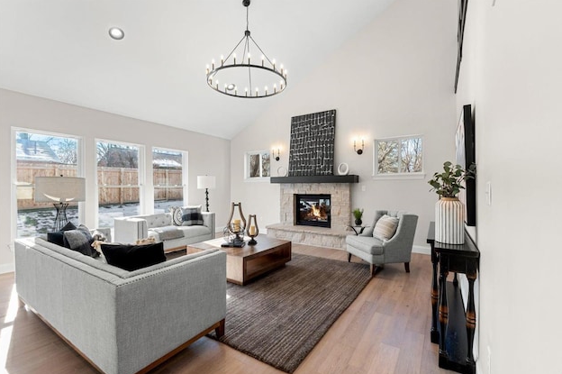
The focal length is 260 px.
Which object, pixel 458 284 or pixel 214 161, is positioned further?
pixel 214 161

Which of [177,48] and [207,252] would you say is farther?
[177,48]

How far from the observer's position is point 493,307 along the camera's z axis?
4.33 feet

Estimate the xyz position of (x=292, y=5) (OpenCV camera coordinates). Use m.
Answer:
(0.18, -2.94, 4.19)

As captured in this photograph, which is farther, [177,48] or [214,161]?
[214,161]

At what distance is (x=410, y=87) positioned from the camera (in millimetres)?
4871

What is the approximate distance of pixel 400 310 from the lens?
267cm

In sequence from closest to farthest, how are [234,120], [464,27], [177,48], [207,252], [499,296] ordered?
[499,296] → [207,252] → [464,27] → [177,48] → [234,120]

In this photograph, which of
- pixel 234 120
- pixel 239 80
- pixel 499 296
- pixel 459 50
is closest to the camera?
pixel 499 296

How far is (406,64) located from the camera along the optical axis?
4.87m

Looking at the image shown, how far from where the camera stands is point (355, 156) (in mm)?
5510

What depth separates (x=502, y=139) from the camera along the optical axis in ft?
3.81

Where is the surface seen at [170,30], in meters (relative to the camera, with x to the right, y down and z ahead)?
(-1.70, -2.42, 4.01)

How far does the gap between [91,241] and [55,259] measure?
2.75 feet

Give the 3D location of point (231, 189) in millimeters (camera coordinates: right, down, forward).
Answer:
(-1464, 84, 7707)

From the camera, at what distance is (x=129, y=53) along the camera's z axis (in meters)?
4.10

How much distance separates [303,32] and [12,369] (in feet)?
18.5

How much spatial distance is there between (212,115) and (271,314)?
5099 mm

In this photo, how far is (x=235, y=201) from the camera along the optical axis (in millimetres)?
7661

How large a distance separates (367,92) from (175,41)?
371cm

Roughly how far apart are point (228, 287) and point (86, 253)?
158 centimetres

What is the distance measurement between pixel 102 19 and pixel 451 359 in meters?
5.33

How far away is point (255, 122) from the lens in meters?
7.12
